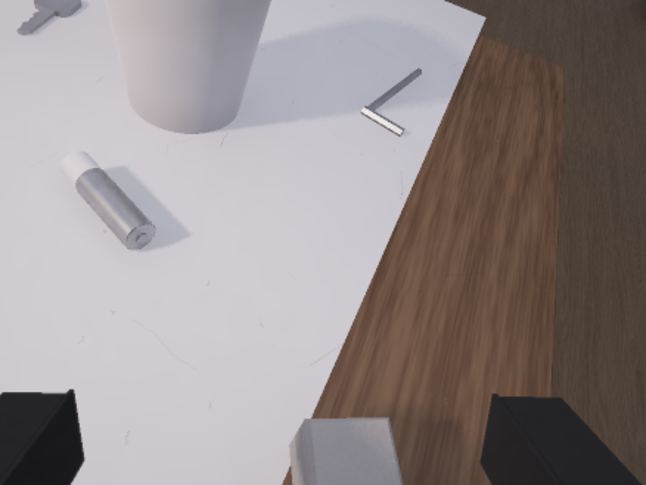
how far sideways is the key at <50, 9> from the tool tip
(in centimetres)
Best guess: 13.8 centimetres left.
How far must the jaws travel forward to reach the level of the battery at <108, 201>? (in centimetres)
About 11.7 centimetres.
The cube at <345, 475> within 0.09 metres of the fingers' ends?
yep
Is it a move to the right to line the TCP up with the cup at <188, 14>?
nope
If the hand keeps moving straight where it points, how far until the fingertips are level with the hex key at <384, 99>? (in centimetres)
Close to 23.9 centimetres.
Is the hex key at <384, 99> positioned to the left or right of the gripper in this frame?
Pretty sure it's right.
